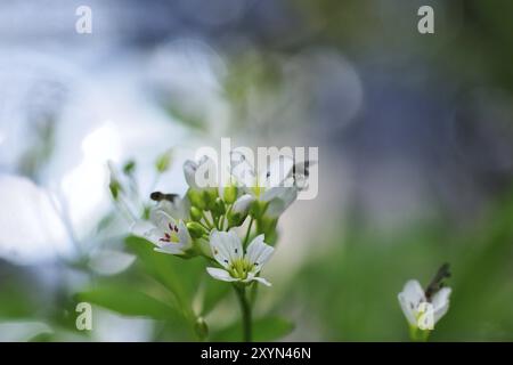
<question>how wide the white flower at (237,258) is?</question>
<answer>1 cm</answer>
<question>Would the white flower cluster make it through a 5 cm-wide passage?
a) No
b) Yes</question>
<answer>b</answer>
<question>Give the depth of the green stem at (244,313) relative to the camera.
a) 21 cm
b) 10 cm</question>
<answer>a</answer>
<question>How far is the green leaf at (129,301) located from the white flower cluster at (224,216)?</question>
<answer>3 cm</answer>
